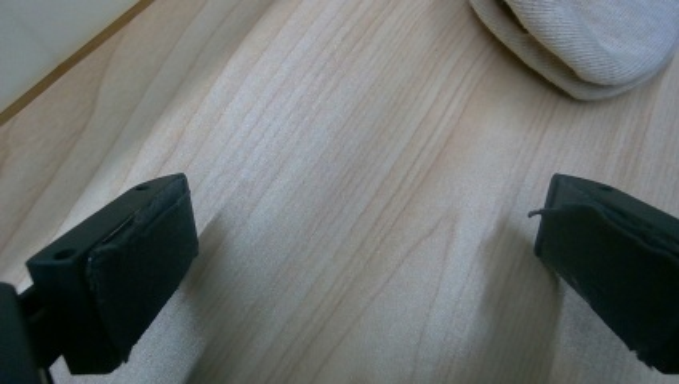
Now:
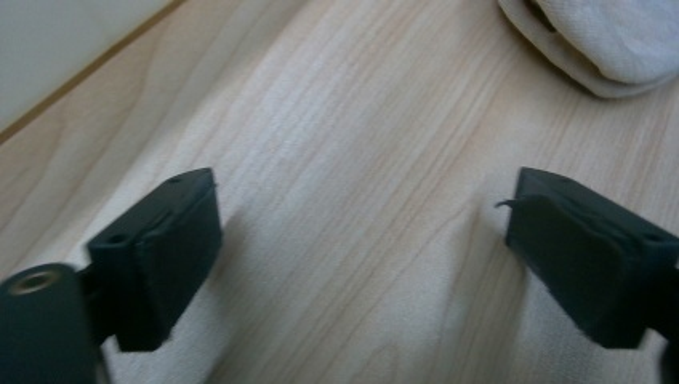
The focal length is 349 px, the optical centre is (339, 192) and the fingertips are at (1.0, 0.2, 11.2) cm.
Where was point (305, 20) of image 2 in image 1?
[266, 28]
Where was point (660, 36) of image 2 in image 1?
[637, 32]
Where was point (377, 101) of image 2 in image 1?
[344, 113]
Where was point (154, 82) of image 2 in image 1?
[106, 102]
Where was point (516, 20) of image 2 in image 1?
[487, 20]
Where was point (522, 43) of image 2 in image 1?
[495, 44]
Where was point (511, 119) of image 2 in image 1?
[486, 126]
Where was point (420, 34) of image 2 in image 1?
[389, 38]
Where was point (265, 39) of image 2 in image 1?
[224, 50]
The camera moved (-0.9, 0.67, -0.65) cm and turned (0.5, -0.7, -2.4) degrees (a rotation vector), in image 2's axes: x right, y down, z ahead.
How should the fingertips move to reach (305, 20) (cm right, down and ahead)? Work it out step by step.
Same point in image 1: (266, 28)
Lens distortion: small
Without the rotation = (266, 28) rotated by (-0.5, 0.7, 2.4) degrees = (278, 29)
Shift in x = 278 - 305 = -27 px
Pixels from centre = 278 - 339 = -61 px
Depth = (focal length · move right - pixels from centre · move ahead) / shift = (349 · (-0.9) - (-61) · (-0.65)) / (-27) = (-314.1 - 39.65) / (-27) = -353.75 / (-27) = 13.1 cm
Right of the camera = (x - centre x) · depth / focal length = (305 - 339) · 13.1 / 349 = -1.3 cm
Down from the camera = (y - centre y) · depth / focal length = (20 - 192) · 13.1 / 349 = -6.5 cm
Offset = (right, down, depth) - fingertips = (-1.3, -6.5, 13.1) - (1.0, 0.2, 11.2) = (-2.3, -6.7, 1.9) cm
Would the fingertips close on that exact spot? no
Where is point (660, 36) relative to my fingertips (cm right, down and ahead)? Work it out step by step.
Same point in image 1: (637, 32)
Lens distortion: small
Without the rotation = (637, 32) rotated by (-0.5, 0.7, 2.4) degrees = (650, 47)
Shift in y = 47 - 36 = 11 px
Pixels from centre = 47 - 192 = -145 px
Depth = (focal length · move down - pixels from centre · move ahead) / shift = (349 · 0.67 - (-145) · (-0.65)) / 11 = (233.83 - 94.25) / 11 = 139.58 / 11 = 12.7 cm
Right of the camera = (x - centre x) · depth / focal length = (660 - 339) · 12.7 / 349 = 11.7 cm
Down from the camera = (y - centre y) · depth / focal length = (36 - 192) · 12.7 / 349 = -5.7 cm
Offset = (right, down, depth) - fingertips = (11.7, -5.7, 12.7) - (1.0, 0.2, 11.2) = (10.7, -5.9, 1.5) cm
Would the fingertips close on that exact spot? no
